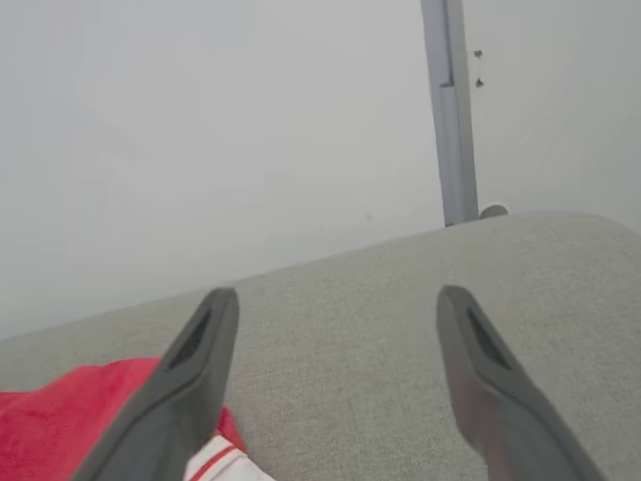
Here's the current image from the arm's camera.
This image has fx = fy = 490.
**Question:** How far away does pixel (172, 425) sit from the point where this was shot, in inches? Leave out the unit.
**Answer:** 3.1

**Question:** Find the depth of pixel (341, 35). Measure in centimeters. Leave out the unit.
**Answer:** 54.6

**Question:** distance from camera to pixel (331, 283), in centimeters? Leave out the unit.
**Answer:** 44.3

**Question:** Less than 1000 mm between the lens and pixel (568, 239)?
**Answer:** yes

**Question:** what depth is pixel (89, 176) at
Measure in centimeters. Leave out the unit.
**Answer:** 57.0

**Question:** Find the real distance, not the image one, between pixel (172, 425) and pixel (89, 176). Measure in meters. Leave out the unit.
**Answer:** 0.559

